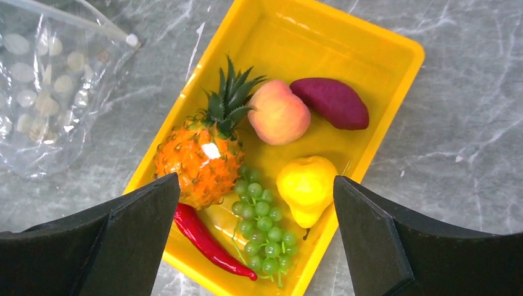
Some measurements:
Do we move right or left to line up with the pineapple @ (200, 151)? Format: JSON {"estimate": "left"}
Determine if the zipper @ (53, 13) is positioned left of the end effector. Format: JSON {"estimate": true}
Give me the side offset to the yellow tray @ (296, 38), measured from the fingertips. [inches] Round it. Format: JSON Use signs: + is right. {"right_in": 2}
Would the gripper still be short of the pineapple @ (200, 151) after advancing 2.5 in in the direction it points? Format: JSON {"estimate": true}
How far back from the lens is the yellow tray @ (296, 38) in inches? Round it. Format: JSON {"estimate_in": 16}
